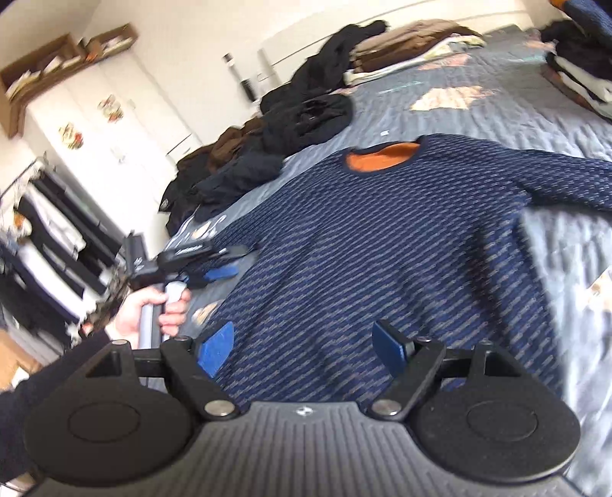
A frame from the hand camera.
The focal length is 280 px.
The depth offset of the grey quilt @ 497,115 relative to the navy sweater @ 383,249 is 0.3 feet.
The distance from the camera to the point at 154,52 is 5.8 feet.
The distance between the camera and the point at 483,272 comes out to 0.8 feet.
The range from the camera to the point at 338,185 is 1.7 feet.
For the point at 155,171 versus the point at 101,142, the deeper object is the point at 155,171.
